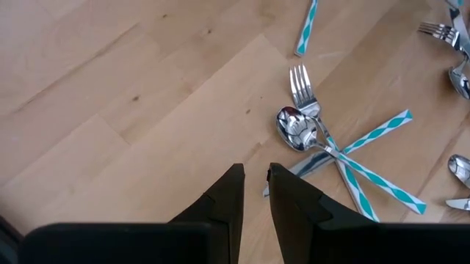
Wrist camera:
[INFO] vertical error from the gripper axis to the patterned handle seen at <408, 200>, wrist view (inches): 4.1 down
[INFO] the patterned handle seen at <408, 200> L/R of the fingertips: right
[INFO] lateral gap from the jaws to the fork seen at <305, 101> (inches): 2.7 to the right
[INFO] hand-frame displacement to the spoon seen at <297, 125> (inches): 2.1 to the right, 0.8 down, 5.6 forward
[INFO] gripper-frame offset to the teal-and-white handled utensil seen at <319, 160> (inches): 3.2 to the right, 2.5 down, 5.8 forward
